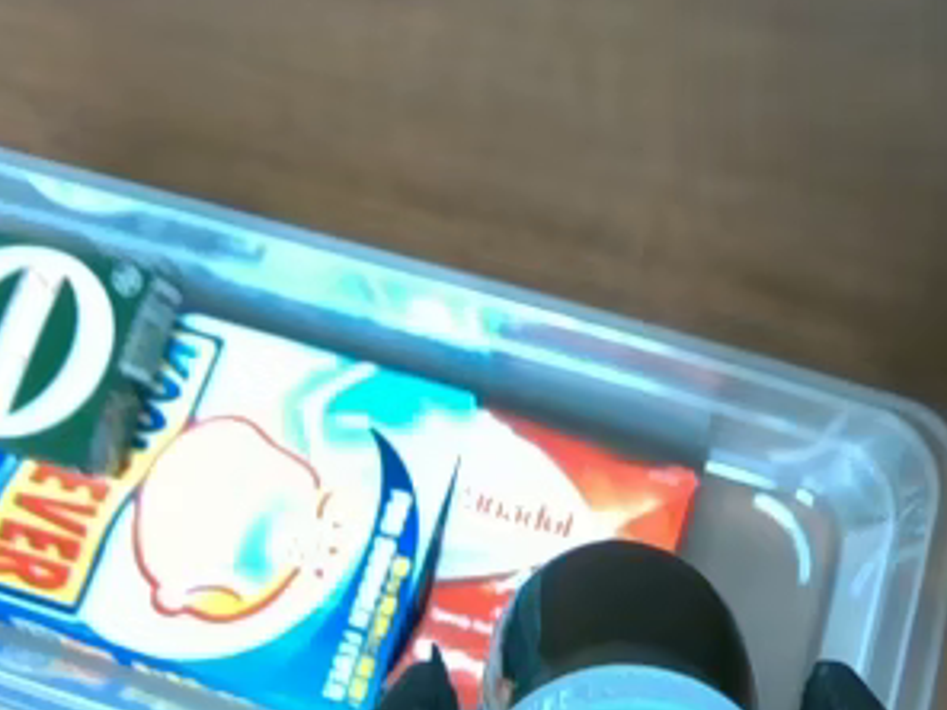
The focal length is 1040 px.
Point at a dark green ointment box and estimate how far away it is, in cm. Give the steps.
Position in the image: (36, 359)
Endpoints: (11, 449), (63, 248)
Span in pixels = sqrt((63 - 11)**2 + (449 - 248)**2) = 208 px
Real span ~ 6.0 cm
Distance from the camera = focal length * real span / span in pixels = 1040 * 6.0 / 208 = 30.0 cm
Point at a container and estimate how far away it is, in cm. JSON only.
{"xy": [823, 529], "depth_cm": 33.9}
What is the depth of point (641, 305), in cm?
36.0
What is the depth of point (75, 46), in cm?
39.1
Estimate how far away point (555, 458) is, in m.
0.312
